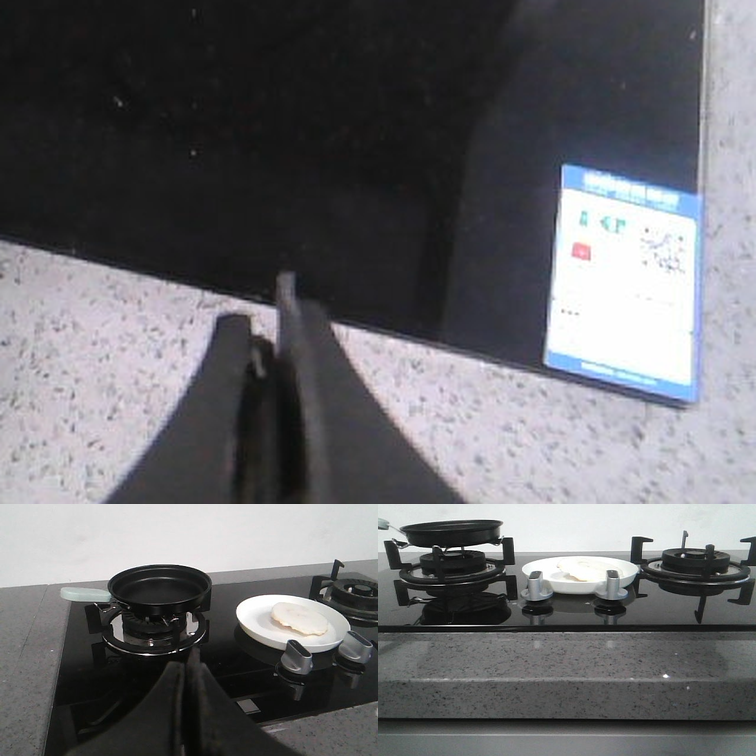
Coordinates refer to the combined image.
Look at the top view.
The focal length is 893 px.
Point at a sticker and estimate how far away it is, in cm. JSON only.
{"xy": [625, 275], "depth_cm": 28.3}
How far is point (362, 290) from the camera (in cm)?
27.6
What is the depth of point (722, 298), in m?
0.290
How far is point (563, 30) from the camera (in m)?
0.319
